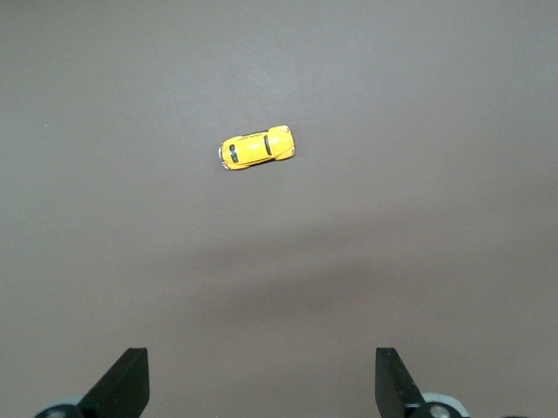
how far ahead along the gripper direction is the yellow beetle car Answer: About 0.401 metres, forward only.
camera view, up or down, to get the fingers pointed at the yellow beetle car Answer: Head up to aim at the yellow beetle car.
Looking at this frame, should the TCP go left to align with the yellow beetle car? Reply YES or NO. Answer: YES.
